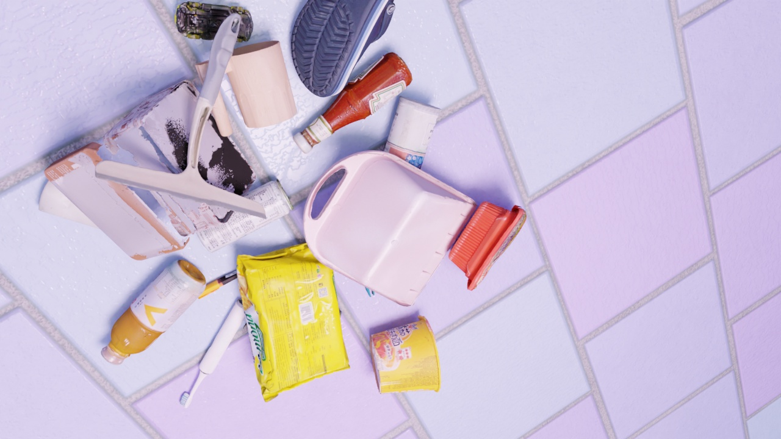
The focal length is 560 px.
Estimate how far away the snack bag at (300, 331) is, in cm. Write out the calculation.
Endpoints: (280, 249), (305, 383)
Real size ≈ 22.3 cm
Size in pixels = √((305 - 280)² + (383 - 249)²) = 136 px
Distance from the camera = focal length · real size / size in pixels = 560 · 22.3 / 136 = 91.8 cm
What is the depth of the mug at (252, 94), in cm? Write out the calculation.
Endpoints: (240, 46), (261, 127)
Real size ≈ 11.8 cm
Size in pixels = √((261 - 240)² + (127 - 46)²) = 84 px
Distance from the camera = focal length · real size / size in pixels = 560 · 11.8 / 84 = 78.7 cm
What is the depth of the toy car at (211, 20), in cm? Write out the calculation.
Endpoints: (175, 18), (253, 26)
Real size ≈ 10.8 cm
Size in pixels = √((253 - 175)² + (26 - 18)²) = 78 px
Distance from the camera = focal length · real size / size in pixels = 560 · 10.8 / 78 = 77.5 cm
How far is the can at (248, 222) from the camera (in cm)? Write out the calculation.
Endpoints: (199, 239), (286, 194)
Real size ≈ 15.2 cm
Size in pixels = √((286 - 199)² + (239 - 194)²) = 98 px
Distance from the camera = focal length · real size / size in pixels = 560 · 15.2 / 98 = 86.9 cm
